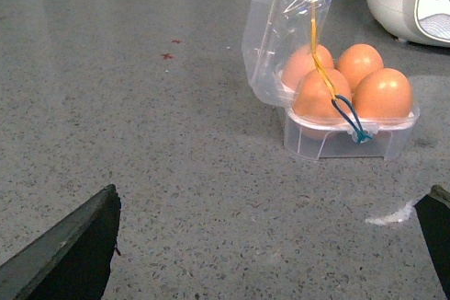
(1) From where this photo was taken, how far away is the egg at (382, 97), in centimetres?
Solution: Around 25.5 centimeters.
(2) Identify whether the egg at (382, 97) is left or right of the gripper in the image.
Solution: Right.
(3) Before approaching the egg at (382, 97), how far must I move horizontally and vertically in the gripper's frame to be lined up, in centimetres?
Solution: 9.3 centimeters right, 4.3 centimeters down.
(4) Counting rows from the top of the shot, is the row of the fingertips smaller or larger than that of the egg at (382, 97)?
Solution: Larger.
